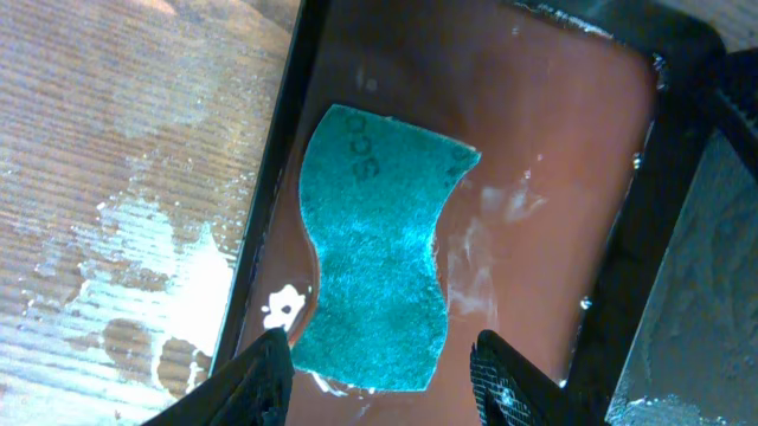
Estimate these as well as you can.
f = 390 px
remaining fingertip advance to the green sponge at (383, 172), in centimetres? 7.8 cm
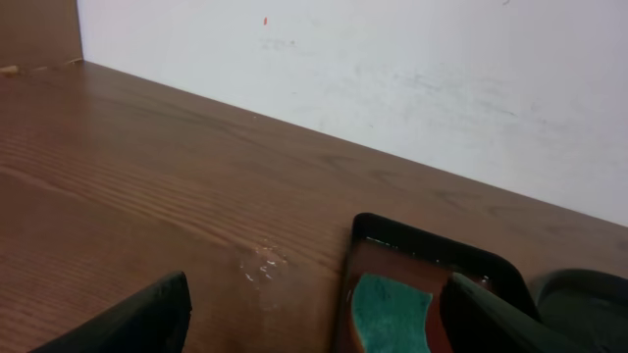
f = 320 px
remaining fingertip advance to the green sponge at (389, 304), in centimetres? 12.4 cm
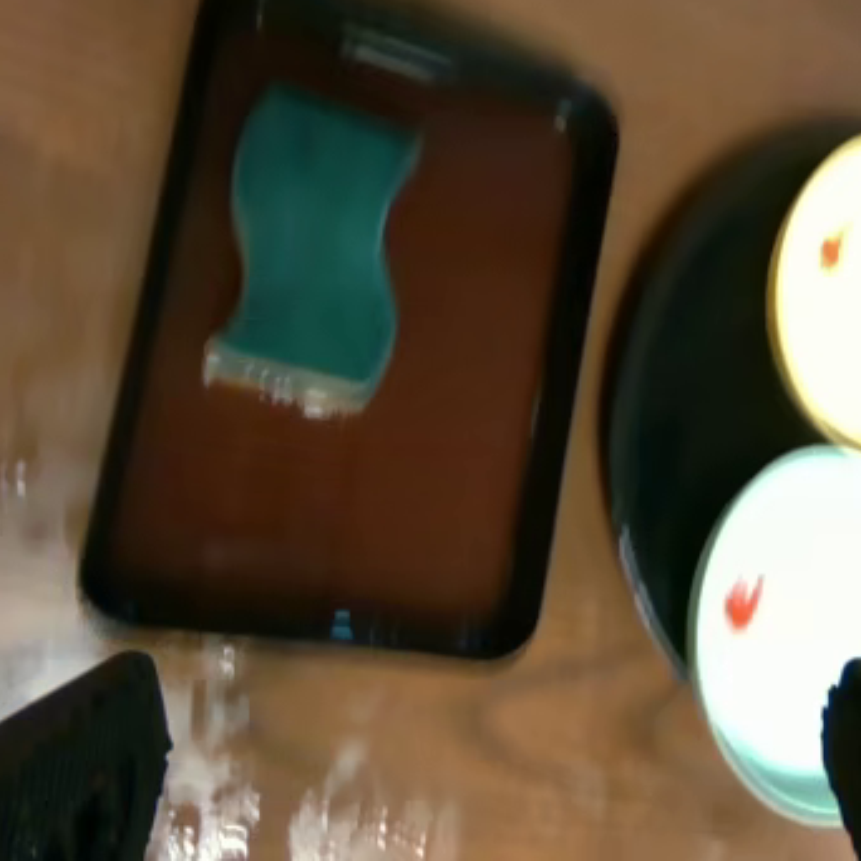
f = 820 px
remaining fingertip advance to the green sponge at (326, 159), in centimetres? 28.0 cm
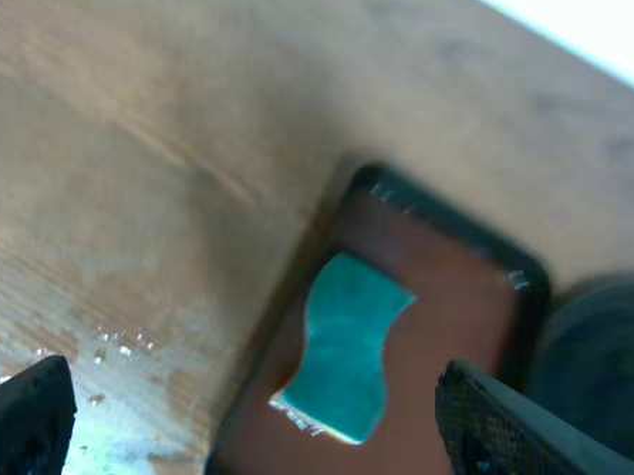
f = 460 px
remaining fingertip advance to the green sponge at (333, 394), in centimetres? 16.1 cm
